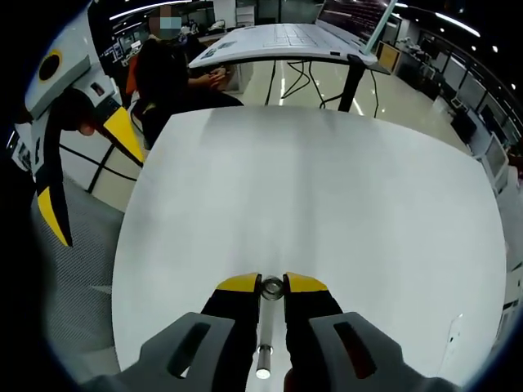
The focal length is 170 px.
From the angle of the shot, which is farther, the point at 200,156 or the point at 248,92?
the point at 248,92

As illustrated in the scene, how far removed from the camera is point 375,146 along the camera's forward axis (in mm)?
265

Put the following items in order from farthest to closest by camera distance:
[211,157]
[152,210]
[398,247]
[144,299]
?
[211,157] → [152,210] → [398,247] → [144,299]

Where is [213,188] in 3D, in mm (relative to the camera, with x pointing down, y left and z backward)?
(-16, 74, -228)

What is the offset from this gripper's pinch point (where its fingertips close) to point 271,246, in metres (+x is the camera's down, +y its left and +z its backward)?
(-0.009, 0.000, -0.066)

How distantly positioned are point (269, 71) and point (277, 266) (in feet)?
8.948

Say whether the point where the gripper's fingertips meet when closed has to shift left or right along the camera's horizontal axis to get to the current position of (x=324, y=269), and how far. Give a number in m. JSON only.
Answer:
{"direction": "right", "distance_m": 0.060}

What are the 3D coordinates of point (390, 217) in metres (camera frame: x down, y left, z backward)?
(0.026, -0.174, -0.202)

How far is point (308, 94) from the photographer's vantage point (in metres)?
1.707

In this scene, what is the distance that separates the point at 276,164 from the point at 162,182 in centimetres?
18.0

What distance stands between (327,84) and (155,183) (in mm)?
2480

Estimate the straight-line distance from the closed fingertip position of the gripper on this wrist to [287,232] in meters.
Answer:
0.079

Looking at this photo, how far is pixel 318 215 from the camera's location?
0.680ft

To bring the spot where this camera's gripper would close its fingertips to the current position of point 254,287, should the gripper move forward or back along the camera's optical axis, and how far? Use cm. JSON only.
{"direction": "back", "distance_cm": 3.8}

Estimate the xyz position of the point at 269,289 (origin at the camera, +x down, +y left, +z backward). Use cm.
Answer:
(6.4, -0.1, -11.2)

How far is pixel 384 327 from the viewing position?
0.134 meters

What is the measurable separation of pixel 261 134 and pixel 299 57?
142mm

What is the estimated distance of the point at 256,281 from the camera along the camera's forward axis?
97 mm

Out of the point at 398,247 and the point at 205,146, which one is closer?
the point at 398,247

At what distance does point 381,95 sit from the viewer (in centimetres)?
186.0

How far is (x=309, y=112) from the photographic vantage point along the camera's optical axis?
30.4 centimetres

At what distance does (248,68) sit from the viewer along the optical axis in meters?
1.738

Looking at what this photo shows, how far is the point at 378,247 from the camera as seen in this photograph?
0.605ft

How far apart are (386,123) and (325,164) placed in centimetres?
23.1

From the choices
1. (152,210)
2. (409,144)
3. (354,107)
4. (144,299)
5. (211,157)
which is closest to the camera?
(144,299)

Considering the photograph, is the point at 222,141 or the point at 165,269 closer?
the point at 165,269

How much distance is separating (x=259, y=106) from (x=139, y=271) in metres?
0.354
